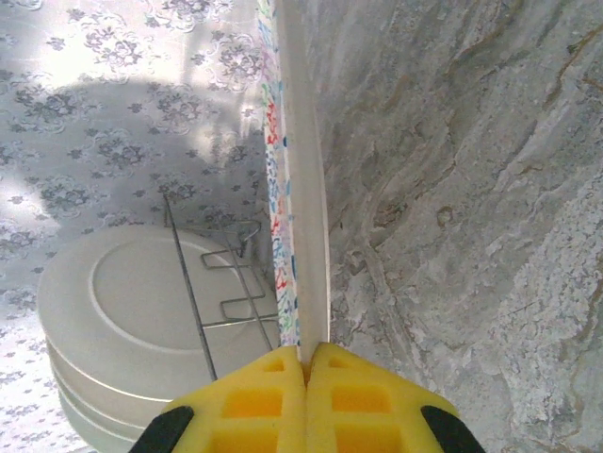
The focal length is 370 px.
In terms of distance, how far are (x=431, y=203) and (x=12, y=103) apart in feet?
1.297

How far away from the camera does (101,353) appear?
30.5 cm

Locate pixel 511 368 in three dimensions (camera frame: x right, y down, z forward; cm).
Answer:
(11.2, 7.6, 19.6)

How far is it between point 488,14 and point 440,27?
31mm

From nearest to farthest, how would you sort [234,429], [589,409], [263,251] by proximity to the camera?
[234,429]
[589,409]
[263,251]

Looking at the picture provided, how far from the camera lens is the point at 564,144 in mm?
162

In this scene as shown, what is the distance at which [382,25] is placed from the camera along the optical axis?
0.255 meters

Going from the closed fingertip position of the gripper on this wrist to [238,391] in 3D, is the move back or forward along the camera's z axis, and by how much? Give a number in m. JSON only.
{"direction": "back", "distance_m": 0.022}

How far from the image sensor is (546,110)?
16.7 cm

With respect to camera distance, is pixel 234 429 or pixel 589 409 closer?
pixel 234 429

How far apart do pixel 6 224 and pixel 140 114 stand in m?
0.207

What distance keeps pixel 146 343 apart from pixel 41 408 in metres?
0.548

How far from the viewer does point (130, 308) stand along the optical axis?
0.348 meters

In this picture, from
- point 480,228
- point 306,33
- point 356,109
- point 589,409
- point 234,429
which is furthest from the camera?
point 306,33

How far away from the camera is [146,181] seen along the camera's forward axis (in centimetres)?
46.6

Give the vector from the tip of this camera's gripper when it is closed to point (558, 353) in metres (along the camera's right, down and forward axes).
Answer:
(0.121, 0.025, 0.080)

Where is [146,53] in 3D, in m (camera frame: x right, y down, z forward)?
(-0.159, -0.177, 0.372)

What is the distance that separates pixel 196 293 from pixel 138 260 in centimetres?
7.4

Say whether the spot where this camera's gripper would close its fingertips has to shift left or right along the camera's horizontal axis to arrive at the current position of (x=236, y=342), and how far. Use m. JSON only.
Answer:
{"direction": "left", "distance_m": 0.068}

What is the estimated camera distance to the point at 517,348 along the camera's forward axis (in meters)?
0.192

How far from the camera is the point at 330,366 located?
80mm

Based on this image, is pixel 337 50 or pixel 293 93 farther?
pixel 337 50

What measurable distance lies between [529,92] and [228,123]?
1.168ft

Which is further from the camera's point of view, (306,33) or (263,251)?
(263,251)

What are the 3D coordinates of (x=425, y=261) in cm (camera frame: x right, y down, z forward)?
(8.1, 2.3, 24.3)

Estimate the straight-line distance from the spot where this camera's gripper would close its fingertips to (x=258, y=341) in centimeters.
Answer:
31.1

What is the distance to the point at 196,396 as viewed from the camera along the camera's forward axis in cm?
6.7
